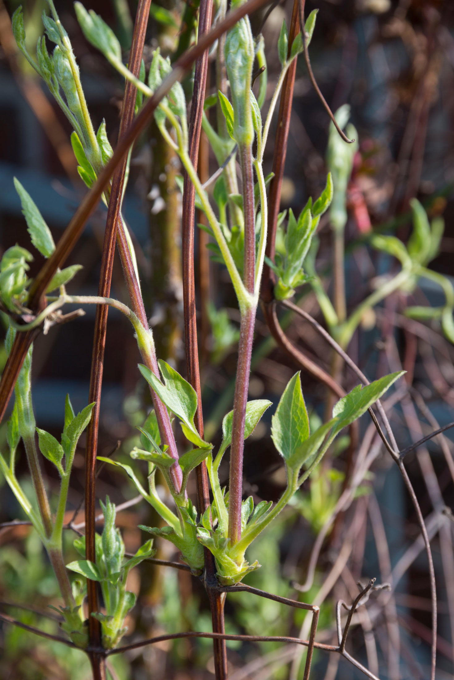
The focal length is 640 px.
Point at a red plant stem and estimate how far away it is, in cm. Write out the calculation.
Pixel: (147, 357)
Edge pixels: (118, 216), (180, 487)
Span in the image = √((180 - 118)² + (487 - 216)²) = 278 px
Physical span ≈ 10.3 cm
Distance from the camera = focal length · physical span / span in the image = 640 · 10.3 / 278 = 23.7 cm
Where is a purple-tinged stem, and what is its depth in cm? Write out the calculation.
Pixel: (242, 351)
Edge pixels: (234, 541), (250, 147)
Span in the image = √((250 - 234)² + (541 - 147)²) = 394 px
Physical span ≈ 13.8 cm
Distance from the camera = focal length · physical span / span in the image = 640 · 13.8 / 394 = 22.4 cm
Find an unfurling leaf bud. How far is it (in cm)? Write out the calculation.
Pixel: (240, 77)
Edge pixels: (239, 22), (243, 144)
Span in the image = √((243 - 239)² + (144 - 22)²) = 122 px
Physical span ≈ 3.9 cm
Distance from the camera = focal length · physical span / span in the image = 640 · 3.9 / 122 = 20.5 cm
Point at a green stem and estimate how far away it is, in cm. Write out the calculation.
Pixel: (218, 233)
Edge pixels: (181, 150), (246, 304)
Span in the image = √((246 - 181)² + (304 - 150)²) = 167 px
Physical span ≈ 5.5 cm
Distance from the camera = focal length · physical span / span in the image = 640 · 5.5 / 167 = 21.1 cm
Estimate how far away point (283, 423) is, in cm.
22.8
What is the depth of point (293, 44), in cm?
24.2
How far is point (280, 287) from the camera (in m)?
0.291
